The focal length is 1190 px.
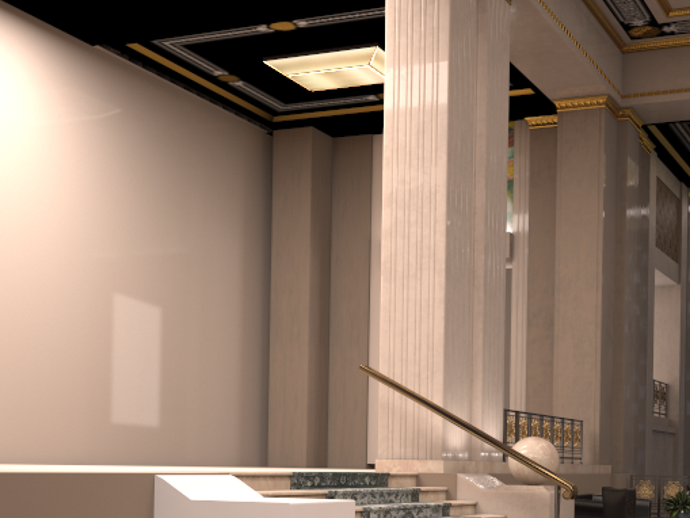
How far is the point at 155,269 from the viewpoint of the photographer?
56.2 ft

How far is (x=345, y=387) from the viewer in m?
19.3

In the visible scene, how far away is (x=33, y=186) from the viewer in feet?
49.6

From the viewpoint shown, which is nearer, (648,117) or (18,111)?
(18,111)

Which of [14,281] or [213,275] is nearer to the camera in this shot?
[14,281]

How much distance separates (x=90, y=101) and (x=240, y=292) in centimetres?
409

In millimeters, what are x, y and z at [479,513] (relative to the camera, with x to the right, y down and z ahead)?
(1274, 2411, 11196)

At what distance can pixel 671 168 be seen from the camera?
21221mm

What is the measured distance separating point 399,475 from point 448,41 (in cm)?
428

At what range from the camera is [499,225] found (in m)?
13.2

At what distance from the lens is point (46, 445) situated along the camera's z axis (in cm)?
1487

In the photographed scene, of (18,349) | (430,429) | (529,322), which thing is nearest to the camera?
(430,429)

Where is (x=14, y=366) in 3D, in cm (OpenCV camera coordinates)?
(-391, 129, 1452)

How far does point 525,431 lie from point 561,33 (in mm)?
4939

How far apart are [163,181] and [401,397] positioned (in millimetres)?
6896

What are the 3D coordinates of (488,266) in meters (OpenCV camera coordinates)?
(1.54, 0.07, 12.88)

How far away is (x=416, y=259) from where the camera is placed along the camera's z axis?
12.0 metres

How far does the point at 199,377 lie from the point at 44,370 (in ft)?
10.9

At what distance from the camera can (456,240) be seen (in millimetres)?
12089

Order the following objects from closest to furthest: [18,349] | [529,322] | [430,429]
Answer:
[430,429] → [18,349] → [529,322]

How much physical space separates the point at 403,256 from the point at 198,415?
6.77 meters

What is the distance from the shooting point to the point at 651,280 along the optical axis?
19.7m

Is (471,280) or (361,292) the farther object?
(361,292)
